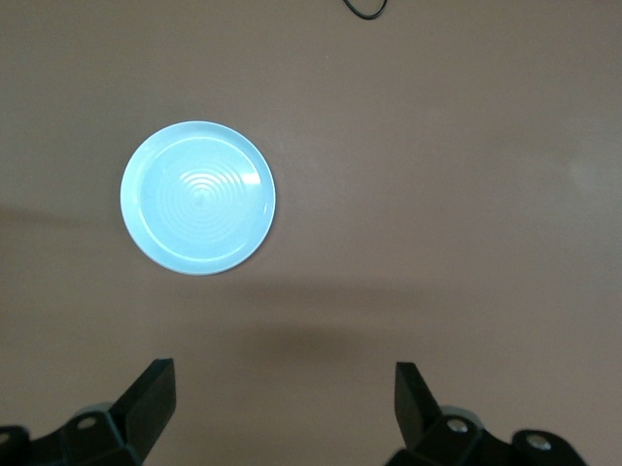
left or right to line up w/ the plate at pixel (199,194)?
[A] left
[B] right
[A] left
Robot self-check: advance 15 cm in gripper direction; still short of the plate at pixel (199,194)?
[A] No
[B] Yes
[B] Yes
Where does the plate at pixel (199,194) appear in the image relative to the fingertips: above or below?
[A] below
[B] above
[B] above
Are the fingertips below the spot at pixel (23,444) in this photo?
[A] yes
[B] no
[B] no
